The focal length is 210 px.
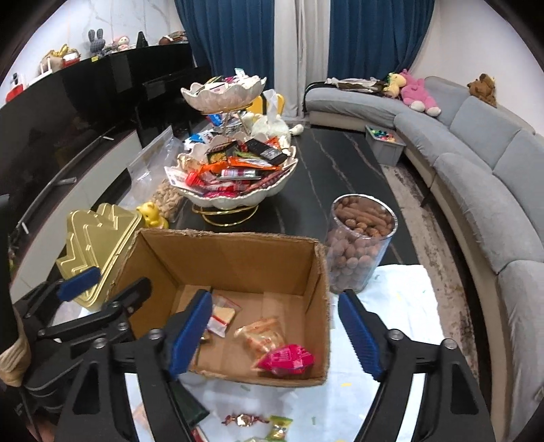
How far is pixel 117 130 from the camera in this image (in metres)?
1.206

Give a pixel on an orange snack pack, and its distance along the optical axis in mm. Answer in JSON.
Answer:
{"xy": [261, 335], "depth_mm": 257}

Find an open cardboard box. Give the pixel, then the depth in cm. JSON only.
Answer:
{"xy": [238, 258], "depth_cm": 26.1}

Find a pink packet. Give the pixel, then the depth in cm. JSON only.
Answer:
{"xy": [285, 360], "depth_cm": 19.8}

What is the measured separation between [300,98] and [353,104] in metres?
0.891

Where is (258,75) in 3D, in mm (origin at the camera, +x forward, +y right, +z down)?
(1842, -189, -1767)

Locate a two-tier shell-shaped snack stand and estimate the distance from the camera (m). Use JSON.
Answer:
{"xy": [231, 170], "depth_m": 0.383}

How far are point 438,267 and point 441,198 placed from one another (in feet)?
1.237

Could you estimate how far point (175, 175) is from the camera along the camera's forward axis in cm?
39.6

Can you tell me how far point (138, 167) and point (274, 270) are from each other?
0.383m

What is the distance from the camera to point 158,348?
0.222ft

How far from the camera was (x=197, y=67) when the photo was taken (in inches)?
60.99

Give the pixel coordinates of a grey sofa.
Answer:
(475,177)

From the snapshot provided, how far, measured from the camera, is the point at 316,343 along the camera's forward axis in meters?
0.188

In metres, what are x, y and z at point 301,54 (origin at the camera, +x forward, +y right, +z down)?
(1.613, 0.280, -1.919)

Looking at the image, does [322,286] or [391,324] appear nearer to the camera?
[322,286]

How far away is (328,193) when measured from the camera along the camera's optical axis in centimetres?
52.5

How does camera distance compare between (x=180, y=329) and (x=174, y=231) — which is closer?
(x=180, y=329)

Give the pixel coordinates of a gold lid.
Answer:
[91,238]

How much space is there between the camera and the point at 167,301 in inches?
11.73

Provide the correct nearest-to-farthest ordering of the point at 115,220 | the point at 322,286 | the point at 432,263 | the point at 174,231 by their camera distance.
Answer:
the point at 322,286 → the point at 174,231 → the point at 115,220 → the point at 432,263

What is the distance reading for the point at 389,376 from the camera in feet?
0.176

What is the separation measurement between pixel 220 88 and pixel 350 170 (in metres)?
0.445
